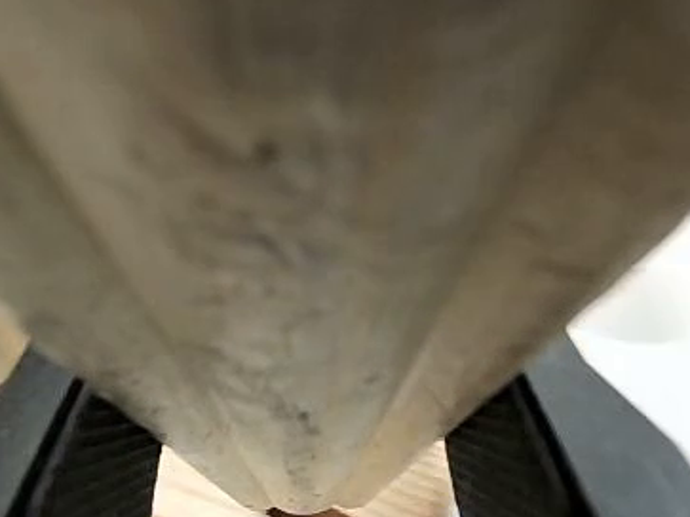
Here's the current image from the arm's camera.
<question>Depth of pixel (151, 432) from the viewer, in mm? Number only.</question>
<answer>77</answer>
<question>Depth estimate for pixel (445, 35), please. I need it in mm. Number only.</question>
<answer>33</answer>
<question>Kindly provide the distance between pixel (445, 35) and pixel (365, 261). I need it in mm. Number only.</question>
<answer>19</answer>
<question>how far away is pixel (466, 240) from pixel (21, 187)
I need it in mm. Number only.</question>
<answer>34</answer>
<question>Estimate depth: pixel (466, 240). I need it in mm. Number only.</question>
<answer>46</answer>
